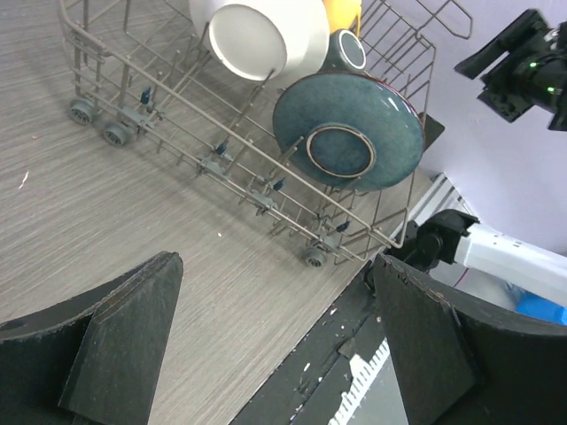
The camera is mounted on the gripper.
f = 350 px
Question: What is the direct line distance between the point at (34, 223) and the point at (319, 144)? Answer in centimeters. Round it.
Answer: approx 36 centimetres

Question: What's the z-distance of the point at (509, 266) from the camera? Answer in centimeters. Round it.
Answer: Estimated at 48 centimetres.

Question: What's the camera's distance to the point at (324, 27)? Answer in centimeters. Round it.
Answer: 45 centimetres from the camera.

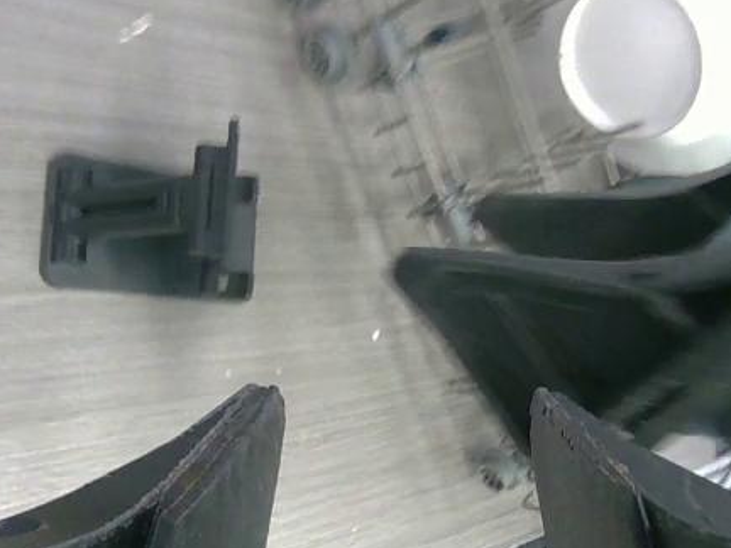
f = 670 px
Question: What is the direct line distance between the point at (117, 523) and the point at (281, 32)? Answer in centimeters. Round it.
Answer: approx 42 centimetres

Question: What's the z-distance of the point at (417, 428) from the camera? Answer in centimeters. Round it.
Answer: Estimated at 49 centimetres.

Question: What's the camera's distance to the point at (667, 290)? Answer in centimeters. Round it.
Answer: 16 centimetres from the camera.

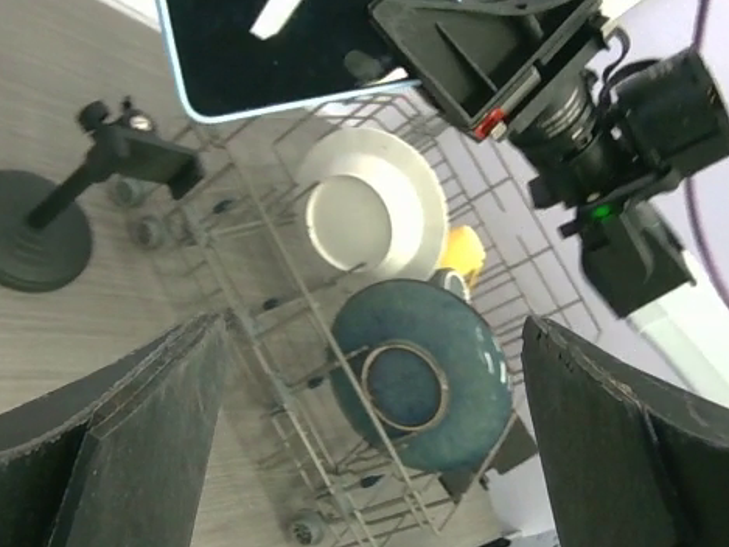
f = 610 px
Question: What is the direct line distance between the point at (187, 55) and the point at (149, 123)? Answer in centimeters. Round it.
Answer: approx 19 centimetres

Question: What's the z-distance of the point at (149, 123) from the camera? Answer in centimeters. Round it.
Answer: Estimated at 44 centimetres.

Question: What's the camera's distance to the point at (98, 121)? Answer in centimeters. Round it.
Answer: 44 centimetres from the camera.

